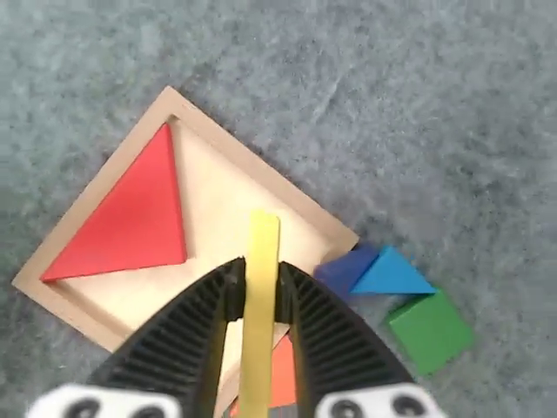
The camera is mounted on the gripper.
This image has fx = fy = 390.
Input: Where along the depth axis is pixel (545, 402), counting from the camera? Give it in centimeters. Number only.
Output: 23
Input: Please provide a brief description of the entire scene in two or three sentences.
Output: A light wooden tray rests on a mottled grey surface, with a red piece lying inside it. A black gripper extends from the bottom of the view with a yellow strip between its fingers. Dark blue, light blue and green pieces lie to the right of the tray, and an orange-red piece is partly hidden behind the gripper.
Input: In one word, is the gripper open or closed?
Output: Closed
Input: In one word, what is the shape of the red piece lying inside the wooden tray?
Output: Triangle
